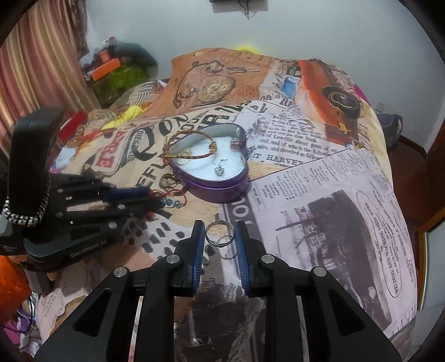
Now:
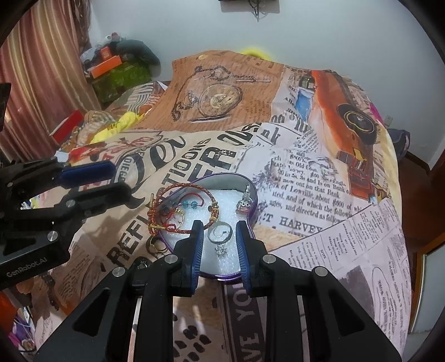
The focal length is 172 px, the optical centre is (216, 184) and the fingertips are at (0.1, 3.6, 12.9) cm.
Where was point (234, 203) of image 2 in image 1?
[229, 142]
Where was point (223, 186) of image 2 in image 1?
[220, 134]
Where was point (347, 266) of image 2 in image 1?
[331, 189]
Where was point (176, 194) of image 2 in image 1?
[183, 141]
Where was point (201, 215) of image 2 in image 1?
[203, 151]
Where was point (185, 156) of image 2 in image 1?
[189, 122]
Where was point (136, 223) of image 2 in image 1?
[150, 169]
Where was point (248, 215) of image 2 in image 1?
[240, 147]
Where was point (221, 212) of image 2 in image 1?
[219, 149]
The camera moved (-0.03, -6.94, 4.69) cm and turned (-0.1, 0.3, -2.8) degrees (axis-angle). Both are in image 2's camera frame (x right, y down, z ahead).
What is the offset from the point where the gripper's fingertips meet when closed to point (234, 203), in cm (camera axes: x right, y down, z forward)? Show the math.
Match in image 1: (229, 142)
Lens distortion: small
Without the rotation = (229, 142) rotated by (0.1, -0.3, 2.8) degrees = (230, 142)
Disparity in y = 142 - 203 = -61 px
Pixels from centre = 142 - 184 = -42 px
Depth = (focal length × move down - pixels from centre × move ahead) / disparity = (172 × (-6.94) - (-42) × 4.69) / (-61) = (-1193.68 - (-196.98)) / (-61) = -996.7 / (-61) = 16.3 cm
Right of the camera = (x - centre x) × depth / focal length = (234 - 216) × 16.3 / 172 = 1.7 cm
Down from the camera = (y - centre y) × depth / focal length = (203 - 184) × 16.3 / 172 = 1.8 cm
From the fingertips = (right, down, depth) - fingertips = (1.7, 1.8, 16.3) - (0.1, 3.6, 12.9) = (1.6, -1.8, 3.4) cm
Would closing now pinch that exact spot? no
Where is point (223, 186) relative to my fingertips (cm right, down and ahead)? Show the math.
Match in image 1: (220, 134)
Lens distortion: small
Without the rotation = (220, 134) rotated by (0.1, -0.3, 2.8) degrees = (222, 134)
Disparity in y = 134 - 186 = -52 px
Pixels from centre = 134 - 184 = -50 px
Depth = (focal length × move down - pixels from centre × move ahead) / disparity = (172 × (-6.94) - (-50) × 4.69) / (-52) = (-1193.68 - (-234.5)) / (-52) = -959.18 / (-52) = 18.4 cm
Right of the camera = (x - centre x) × depth / focal length = (223 - 216) × 18.4 / 172 = 0.7 cm
Down from the camera = (y - centre y) × depth / focal length = (186 - 184) × 18.4 / 172 = 0.2 cm
From the fingertips = (right, down, depth) - fingertips = (0.7, 0.2, 18.4) - (0.1, 3.6, 12.9) = (0.6, -3.4, 5.5) cm
Would closing now pinch that exact spot? no
